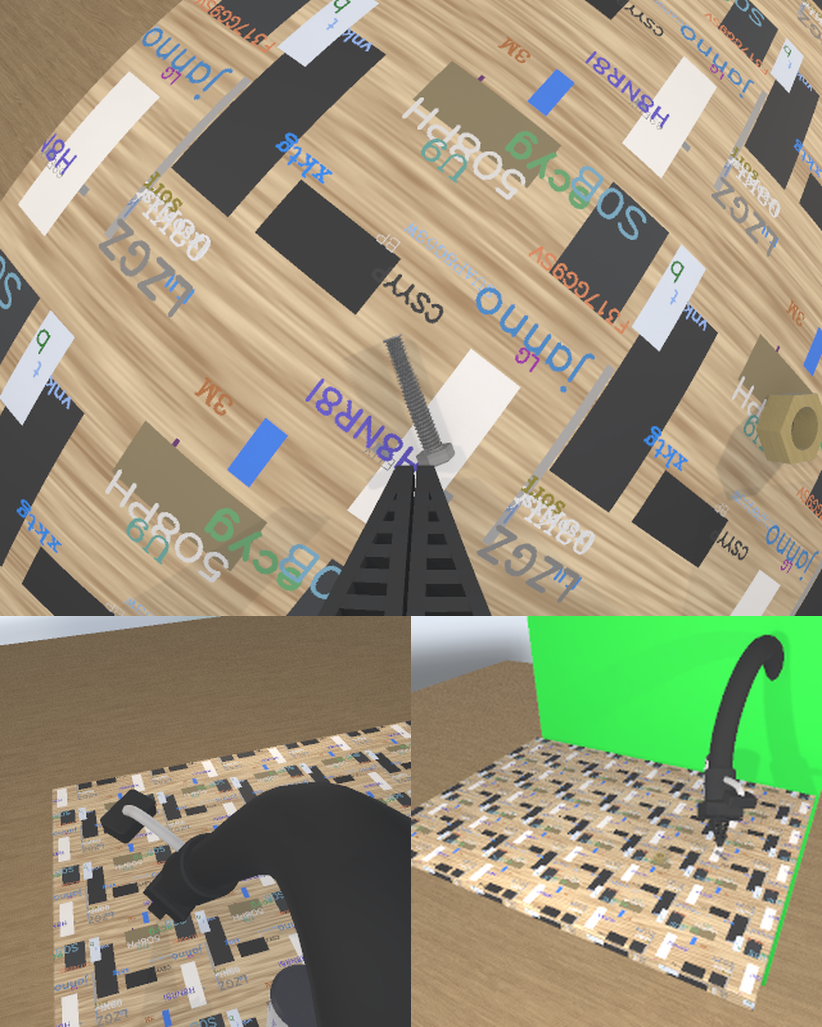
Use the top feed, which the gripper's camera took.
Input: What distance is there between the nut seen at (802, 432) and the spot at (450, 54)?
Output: Approximately 19.3 cm.
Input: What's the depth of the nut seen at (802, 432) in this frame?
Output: Around 15.1 cm.
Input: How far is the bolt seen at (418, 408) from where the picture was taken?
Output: Somewhere near 13.8 cm.
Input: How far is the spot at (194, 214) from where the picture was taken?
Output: It's about 14.4 cm away.
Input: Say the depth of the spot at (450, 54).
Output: Approximately 15.8 cm.
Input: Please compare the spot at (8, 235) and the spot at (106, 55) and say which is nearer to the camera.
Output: It's the spot at (8, 235).
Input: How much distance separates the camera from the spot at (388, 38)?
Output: Around 15.7 cm.
